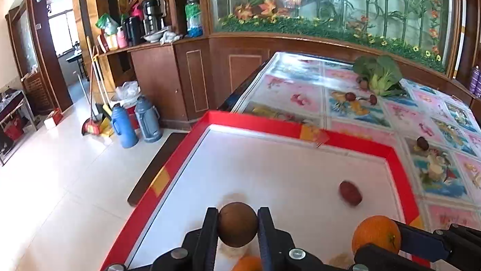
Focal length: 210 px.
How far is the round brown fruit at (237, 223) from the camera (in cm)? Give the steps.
Real span ~ 2.5 cm
Edges: (237, 201), (237, 247)
Span in pixels = 247 - 201 = 46 px
Distance from the camera = focal length * real span / span in pixels = 210 * 2.5 / 46 = 11.4 cm
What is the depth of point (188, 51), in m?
1.269
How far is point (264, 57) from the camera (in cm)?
124.0
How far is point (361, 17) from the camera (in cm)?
92.5
